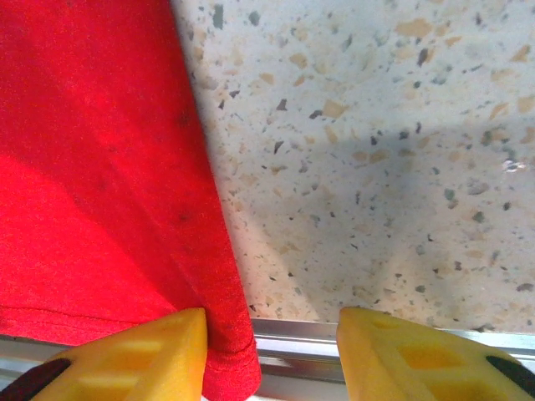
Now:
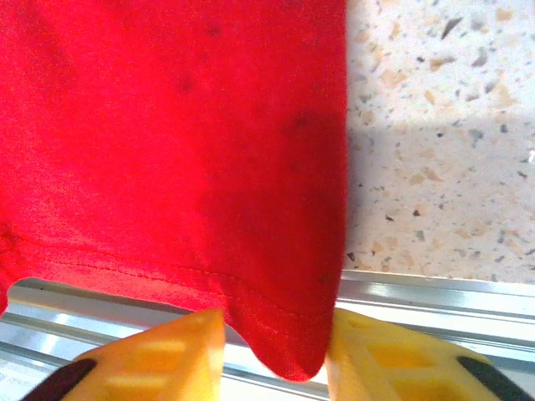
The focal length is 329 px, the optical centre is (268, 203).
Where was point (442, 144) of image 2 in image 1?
[294, 224]
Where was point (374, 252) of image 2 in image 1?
[268, 304]
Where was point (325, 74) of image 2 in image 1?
[198, 178]
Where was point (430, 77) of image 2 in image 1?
[273, 179]
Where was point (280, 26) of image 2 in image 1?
[159, 146]
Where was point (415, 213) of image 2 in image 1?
[290, 274]
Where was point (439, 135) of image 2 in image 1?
[290, 219]
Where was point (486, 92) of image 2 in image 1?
[314, 189]
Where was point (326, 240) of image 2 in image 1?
[227, 297]
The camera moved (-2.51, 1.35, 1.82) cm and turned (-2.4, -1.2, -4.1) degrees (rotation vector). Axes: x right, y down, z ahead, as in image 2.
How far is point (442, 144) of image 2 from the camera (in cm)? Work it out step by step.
In image 1: (294, 224)
Lens distortion: small
Without the rotation = (294, 224) rotated by (2.4, 1.2, 4.1) degrees = (300, 212)
Disparity in x = 300 − 442 = -142 px
Pixels from centre = 300 − 268 = 32 px
Depth = (focal length × move right − pixels from centre × move ahead) ÷ disparity = (329 × (-2.51) − 32 × 1.82) ÷ (-142) = (-825.79 − 58.24) ÷ (-142) = -884.03 ÷ (-142) = 6.2 cm
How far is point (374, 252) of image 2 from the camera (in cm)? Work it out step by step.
In image 1: (268, 304)
Lens distortion: small
Without the rotation = (268, 304) rotated by (2.4, 1.2, 4.1) degrees = (268, 289)
Disparity in x = 268 − 374 = -106 px
Pixels from centre = 268 − 268 = 0 px
Depth = (focal length × move right − pixels from centre × move ahead) ÷ disparity = (329 × (-2.51) − 0 × 1.82) ÷ (-106) = (-825.79 − 0) ÷ (-106) = -825.79 ÷ (-106) = 7.8 cm
